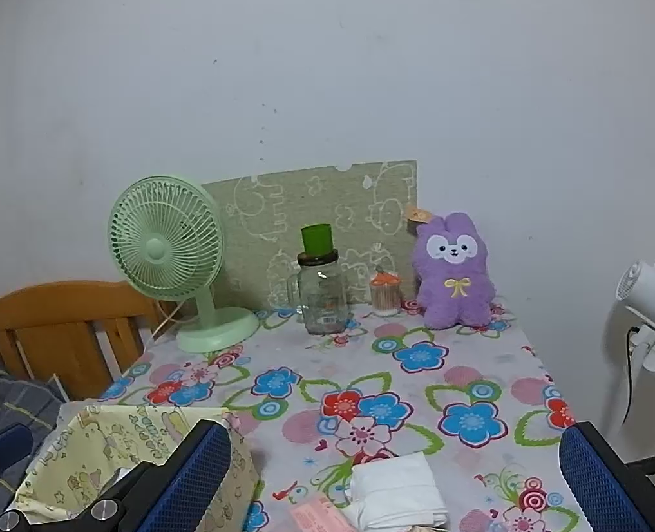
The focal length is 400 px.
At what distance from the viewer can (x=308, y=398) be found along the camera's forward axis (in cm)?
51.3

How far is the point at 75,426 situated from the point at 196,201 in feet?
1.228

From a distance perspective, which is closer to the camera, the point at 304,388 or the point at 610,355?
the point at 304,388

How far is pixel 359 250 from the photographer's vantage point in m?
0.804

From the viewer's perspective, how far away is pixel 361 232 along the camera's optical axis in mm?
793

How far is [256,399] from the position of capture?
53.2cm

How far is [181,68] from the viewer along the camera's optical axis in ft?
2.437

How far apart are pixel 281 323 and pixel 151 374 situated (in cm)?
27.6

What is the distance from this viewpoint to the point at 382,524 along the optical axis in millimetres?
247

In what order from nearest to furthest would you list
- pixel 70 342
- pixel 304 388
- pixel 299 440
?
pixel 299 440, pixel 304 388, pixel 70 342

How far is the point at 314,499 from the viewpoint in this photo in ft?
1.087

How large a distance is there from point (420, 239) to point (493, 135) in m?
0.255

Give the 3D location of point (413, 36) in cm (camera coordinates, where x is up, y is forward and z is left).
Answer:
(44.9, 66.4, -14.4)

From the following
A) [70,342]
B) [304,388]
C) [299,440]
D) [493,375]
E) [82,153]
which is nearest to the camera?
[299,440]

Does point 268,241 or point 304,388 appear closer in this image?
point 304,388

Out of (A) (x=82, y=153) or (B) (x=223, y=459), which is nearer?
(B) (x=223, y=459)

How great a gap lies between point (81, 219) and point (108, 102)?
11.56 inches

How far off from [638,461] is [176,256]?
1.403m

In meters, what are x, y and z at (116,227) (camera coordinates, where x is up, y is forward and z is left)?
(0.075, 0.615, 0.366)

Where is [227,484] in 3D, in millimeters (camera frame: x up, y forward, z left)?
(-185, 300, 95)

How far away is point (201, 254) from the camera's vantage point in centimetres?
62.6

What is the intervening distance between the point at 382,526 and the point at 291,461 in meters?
0.178

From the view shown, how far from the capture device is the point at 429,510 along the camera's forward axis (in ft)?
0.837
